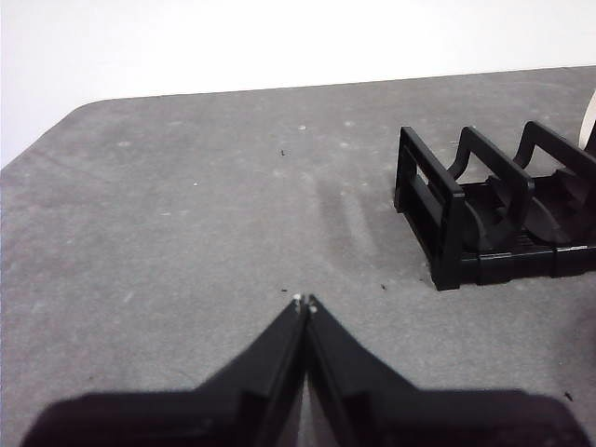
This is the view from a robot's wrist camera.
Estimate the camera's range to the surface at (x=547, y=155). Use centimeters. No need to be exact.
47 centimeters
Which object has the greater depth, the surface at (x=185, y=196) or the surface at (x=552, y=57)?
the surface at (x=552, y=57)
Quick one: depth of the surface at (x=212, y=278) (centimeters)? No need to be exact.
32 centimeters
Guess how far the surface at (x=509, y=297) is from the lens. Use centimeters. No need to be exact.
29 centimeters
Need depth of the surface at (x=79, y=292) from the camera. Use centimeters. No need to be exact.
32 centimeters
What is the Euclidean distance between the surface at (x=79, y=292) and the surface at (x=327, y=176) (centimeters)? No need to be exact.
26 centimeters
What's the z-distance of the surface at (x=327, y=176) from the camera (centimeters)? No need to be exact.
46 centimeters
